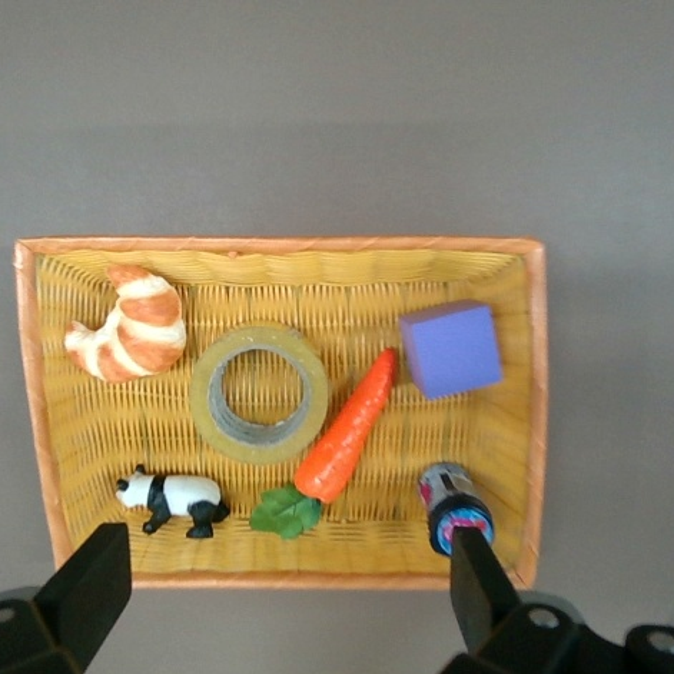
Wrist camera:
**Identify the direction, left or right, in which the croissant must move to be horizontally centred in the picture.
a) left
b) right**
b

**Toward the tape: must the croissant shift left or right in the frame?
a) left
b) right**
b

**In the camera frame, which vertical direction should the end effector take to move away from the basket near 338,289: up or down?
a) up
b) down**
b

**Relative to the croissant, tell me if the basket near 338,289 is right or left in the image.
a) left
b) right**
b

